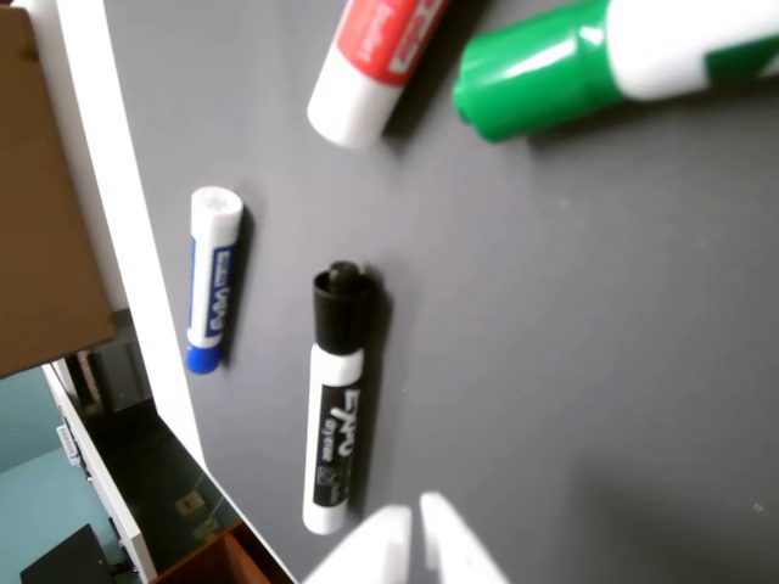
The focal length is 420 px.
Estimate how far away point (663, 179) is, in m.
0.066
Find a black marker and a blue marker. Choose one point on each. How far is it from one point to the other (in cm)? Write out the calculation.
Black marker: at (338, 403), depth: about 13.9 cm
Blue marker: at (213, 280), depth: about 19.3 cm
Difference in the image plane: about 7.6 cm
Depth difference = 19.3 - 13.9 = 5.4 cm
Total distance = sqrt(difference in the image plane^2 + depth difference^2) = sqrt(7.6^2 + 5.4^2) = 9.3 cm
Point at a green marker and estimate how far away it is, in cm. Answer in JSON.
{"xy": [584, 55], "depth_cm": 5.9}
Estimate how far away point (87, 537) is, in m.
1.835
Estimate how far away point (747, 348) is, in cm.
6.5
